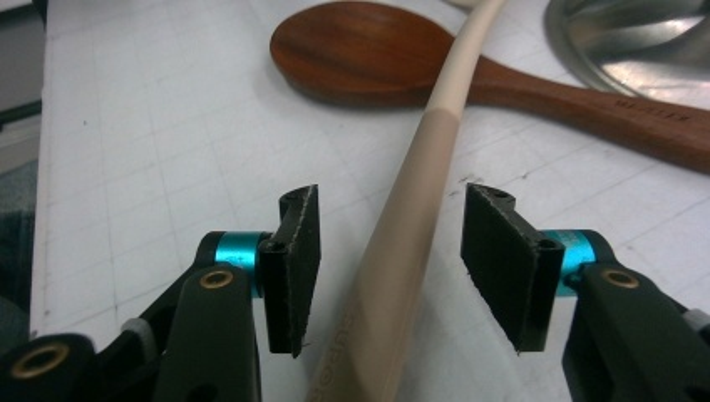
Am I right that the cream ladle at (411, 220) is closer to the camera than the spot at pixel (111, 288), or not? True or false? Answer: true
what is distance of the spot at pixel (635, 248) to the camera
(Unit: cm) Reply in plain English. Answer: From the lens, the spot at pixel (635, 248) is about 12.3 cm away.
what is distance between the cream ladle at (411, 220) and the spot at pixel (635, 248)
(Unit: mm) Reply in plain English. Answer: The direct distance between the cream ladle at (411, 220) and the spot at pixel (635, 248) works out to 88 mm.
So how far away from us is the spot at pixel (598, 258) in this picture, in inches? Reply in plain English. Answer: Measured from the camera, the spot at pixel (598, 258) is 2.6 in away.
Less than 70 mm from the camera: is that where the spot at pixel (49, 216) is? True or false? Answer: false
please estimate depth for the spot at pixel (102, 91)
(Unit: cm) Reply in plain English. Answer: The camera sees the spot at pixel (102, 91) at a depth of 19.0 cm.
